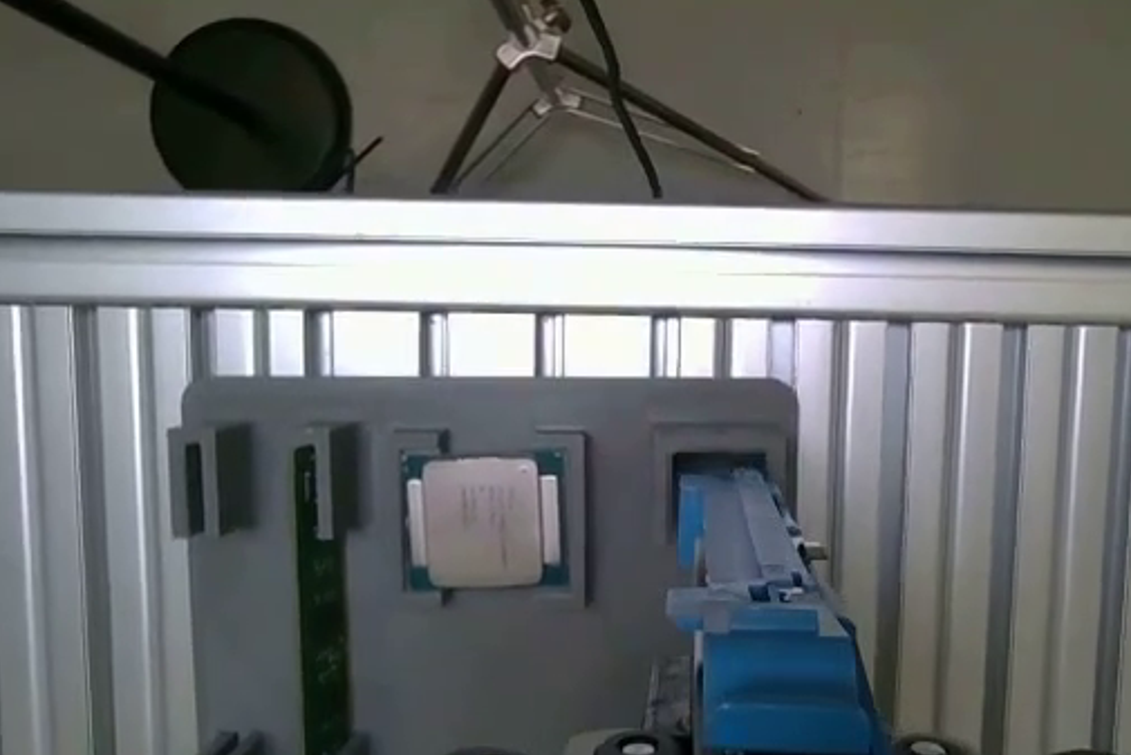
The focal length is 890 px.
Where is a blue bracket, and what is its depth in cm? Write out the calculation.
Location: (793, 744)
Edge pixels: (697, 706), (868, 681)
Apparent size = sqrt((868 - 697)^2 + (706 - 681)^2) = 173 px
Real size: about 2.2 cm
Distance from the camera = focal length * real size / apparent size = 890 * 2.2 / 173 = 11.3 cm
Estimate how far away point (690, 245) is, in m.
0.298
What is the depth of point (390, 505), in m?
0.289
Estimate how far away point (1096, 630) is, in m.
0.309
